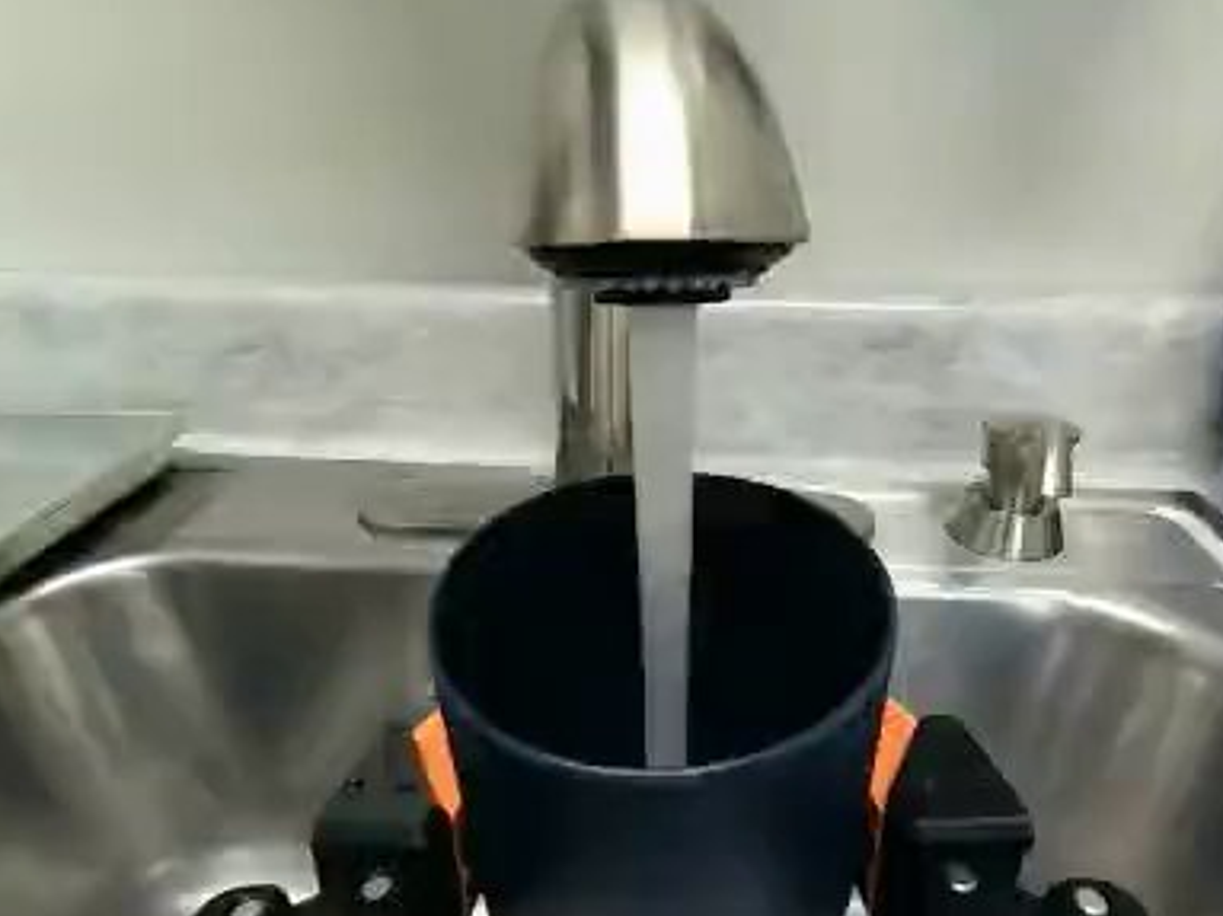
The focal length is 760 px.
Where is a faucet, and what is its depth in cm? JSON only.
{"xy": [1004, 521], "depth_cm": 35.8}
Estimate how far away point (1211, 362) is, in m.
0.402
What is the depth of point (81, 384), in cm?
46.8
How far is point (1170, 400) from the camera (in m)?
0.412
